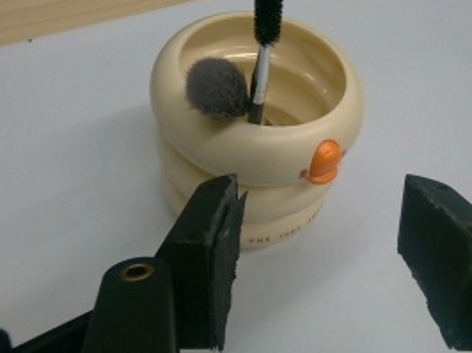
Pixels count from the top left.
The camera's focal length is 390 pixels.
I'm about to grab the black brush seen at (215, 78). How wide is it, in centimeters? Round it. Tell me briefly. Just about 2 cm.
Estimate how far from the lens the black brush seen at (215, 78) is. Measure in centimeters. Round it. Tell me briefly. I'd say 13 cm.
